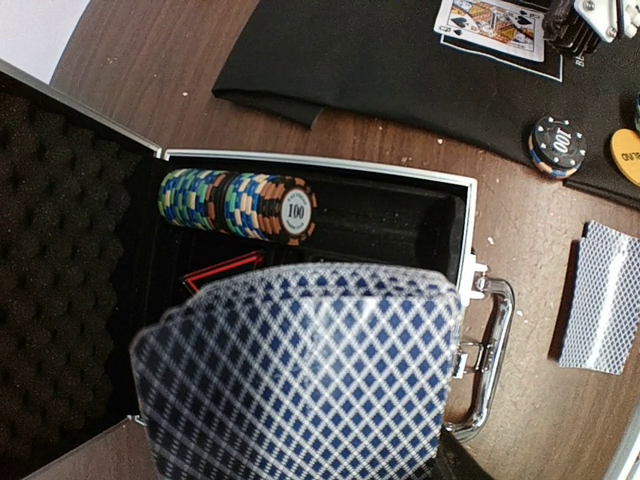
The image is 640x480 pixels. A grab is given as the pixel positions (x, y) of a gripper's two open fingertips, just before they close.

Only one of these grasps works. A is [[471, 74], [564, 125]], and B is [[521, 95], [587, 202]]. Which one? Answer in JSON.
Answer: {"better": "B", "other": "finger_hits_object"}

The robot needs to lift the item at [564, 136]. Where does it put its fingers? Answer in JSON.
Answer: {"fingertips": [[525, 111], [583, 184]]}

